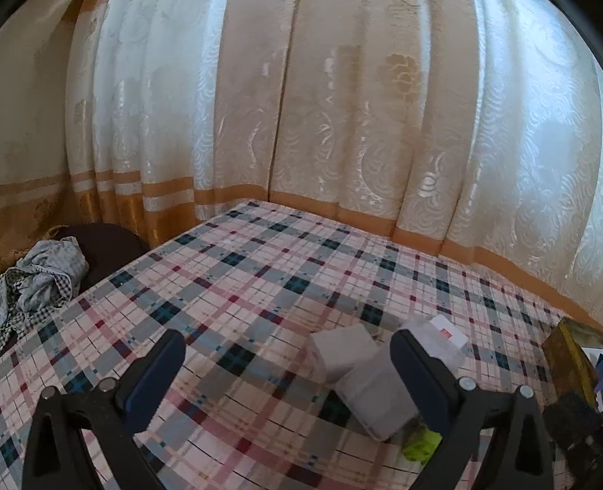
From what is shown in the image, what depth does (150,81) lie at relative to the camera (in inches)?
13.83

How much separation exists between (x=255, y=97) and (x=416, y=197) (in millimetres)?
302

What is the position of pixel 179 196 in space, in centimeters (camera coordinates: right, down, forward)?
(-27.4, -11.4, 50.5)

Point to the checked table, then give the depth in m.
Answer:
[253,275], 0.261 m

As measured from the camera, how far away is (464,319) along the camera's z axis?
9.31 inches

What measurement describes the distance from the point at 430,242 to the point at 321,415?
0.315m

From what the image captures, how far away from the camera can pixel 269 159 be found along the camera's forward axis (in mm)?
412

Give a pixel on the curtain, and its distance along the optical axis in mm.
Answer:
(334, 127), 347 mm

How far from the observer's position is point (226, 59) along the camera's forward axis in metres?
0.310

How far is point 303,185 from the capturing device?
414 millimetres

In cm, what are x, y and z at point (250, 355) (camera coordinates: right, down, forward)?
(-3.9, 8.5, 17.2)

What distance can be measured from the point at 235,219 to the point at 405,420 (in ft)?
1.143

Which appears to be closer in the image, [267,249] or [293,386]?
[293,386]

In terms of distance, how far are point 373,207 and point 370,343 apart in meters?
0.257

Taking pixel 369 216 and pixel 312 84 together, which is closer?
pixel 312 84

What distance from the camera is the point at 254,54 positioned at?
0.308 metres

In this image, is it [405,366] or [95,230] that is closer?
[405,366]

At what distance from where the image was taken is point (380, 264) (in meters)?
0.319

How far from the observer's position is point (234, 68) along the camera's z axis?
0.321 metres
